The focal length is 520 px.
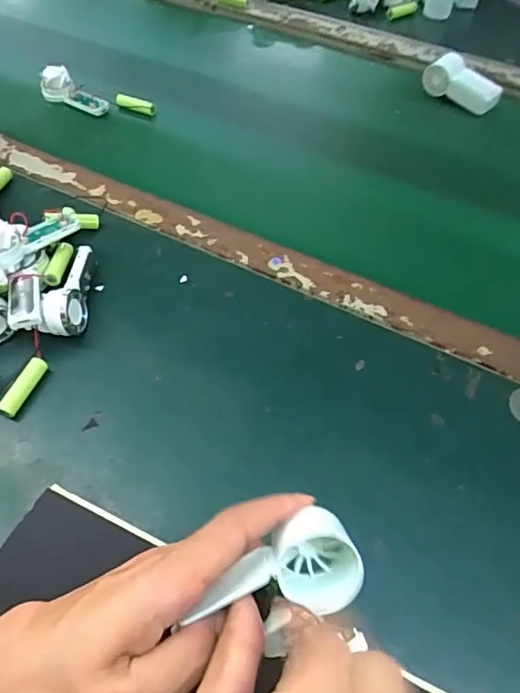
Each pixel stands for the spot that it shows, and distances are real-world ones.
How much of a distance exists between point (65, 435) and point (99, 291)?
15.2cm

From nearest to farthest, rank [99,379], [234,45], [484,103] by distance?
[99,379] < [484,103] < [234,45]

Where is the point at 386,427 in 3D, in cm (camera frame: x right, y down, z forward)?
(10.1, 6.5, 41.7)

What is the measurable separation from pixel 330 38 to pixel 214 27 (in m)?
0.18

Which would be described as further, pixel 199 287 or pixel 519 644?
pixel 199 287

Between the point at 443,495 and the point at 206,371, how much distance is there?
0.21m

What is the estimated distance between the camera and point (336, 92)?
27.81 inches

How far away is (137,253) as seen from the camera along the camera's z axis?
0.52 metres

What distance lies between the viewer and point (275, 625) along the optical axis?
242 millimetres

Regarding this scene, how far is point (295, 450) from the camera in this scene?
1.341 feet

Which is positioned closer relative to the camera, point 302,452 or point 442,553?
point 442,553

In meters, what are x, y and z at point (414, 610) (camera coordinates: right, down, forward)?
(0.102, 0.175, 0.344)

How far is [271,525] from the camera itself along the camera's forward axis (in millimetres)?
254

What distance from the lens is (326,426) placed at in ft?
1.38

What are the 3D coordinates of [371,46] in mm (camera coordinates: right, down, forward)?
(155, -419, 725)

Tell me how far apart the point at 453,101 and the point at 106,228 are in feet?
1.51

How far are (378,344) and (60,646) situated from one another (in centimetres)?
33.0

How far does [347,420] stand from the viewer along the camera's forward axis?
421 mm

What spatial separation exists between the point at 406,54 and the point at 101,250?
508 mm

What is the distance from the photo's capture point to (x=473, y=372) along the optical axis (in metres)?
0.44

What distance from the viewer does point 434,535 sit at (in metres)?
0.37

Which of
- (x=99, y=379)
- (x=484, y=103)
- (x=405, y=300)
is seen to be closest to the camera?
(x=99, y=379)

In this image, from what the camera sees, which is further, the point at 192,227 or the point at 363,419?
the point at 192,227
